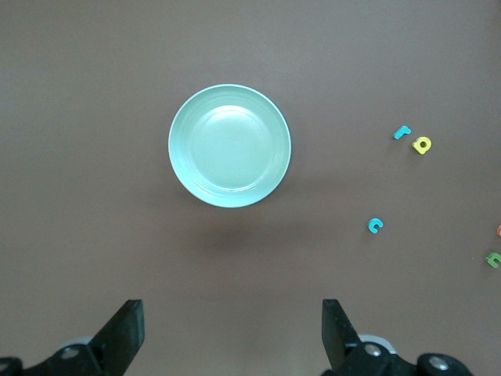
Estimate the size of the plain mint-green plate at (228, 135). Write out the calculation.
Actual size ≈ 19.6 cm
Opposite edges: (229, 84), (229, 207)
Apparent size = 207 - 84 = 123 px
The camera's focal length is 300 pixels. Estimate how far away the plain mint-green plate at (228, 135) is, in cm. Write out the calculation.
Depth = focal length × actual size / apparent size = 300 × 19.6 / 123 = 47.8 cm
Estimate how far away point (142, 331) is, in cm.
15.4
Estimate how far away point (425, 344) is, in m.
0.593
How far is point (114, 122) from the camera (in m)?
0.507
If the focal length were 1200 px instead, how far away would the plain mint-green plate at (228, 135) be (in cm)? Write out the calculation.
Depth = focal length × actual size / apparent size = 1200 × 19.6 / 123 = 191.2 cm
